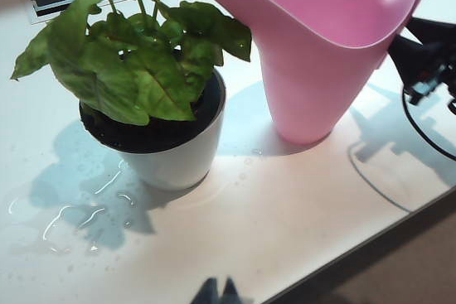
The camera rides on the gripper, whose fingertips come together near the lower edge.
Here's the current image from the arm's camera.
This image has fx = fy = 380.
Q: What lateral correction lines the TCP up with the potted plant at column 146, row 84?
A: left: 6.9 cm
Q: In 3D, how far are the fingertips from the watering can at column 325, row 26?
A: approximately 37.2 cm
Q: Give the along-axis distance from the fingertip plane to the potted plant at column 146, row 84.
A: approximately 18.2 cm
